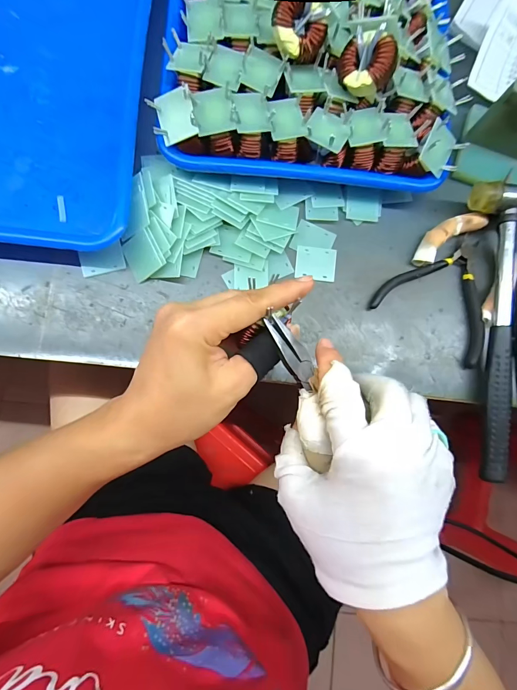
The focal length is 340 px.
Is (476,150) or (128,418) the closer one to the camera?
(128,418)

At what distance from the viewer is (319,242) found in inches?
11.75

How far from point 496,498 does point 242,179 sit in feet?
4.374

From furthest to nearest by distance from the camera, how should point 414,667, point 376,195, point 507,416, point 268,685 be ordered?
1. point 376,195
2. point 507,416
3. point 268,685
4. point 414,667

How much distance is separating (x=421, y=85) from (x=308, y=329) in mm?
228

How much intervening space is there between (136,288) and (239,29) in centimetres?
22.4

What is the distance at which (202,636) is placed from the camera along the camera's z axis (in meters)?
0.243

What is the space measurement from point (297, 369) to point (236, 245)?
0.134 metres

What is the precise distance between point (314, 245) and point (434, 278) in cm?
11.4

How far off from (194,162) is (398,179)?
17.0 cm

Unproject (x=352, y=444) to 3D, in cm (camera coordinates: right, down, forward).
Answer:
(4.8, 5.1, 17.3)

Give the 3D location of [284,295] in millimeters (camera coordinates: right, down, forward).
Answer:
(16, -29, 199)

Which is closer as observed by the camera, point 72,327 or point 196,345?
point 196,345

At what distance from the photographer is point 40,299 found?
0.900 ft

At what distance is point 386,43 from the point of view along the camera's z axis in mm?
244

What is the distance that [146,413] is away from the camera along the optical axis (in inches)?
7.32

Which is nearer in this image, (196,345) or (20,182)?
(196,345)

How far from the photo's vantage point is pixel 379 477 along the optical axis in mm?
166

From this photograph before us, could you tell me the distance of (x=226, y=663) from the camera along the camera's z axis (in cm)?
22.9

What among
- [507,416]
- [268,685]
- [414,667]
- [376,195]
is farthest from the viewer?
[376,195]

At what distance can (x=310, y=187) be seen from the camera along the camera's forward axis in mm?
299

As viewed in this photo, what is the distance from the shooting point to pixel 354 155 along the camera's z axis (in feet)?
0.911

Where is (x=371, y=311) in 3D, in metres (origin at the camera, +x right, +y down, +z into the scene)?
(0.099, -0.029, 0.295)
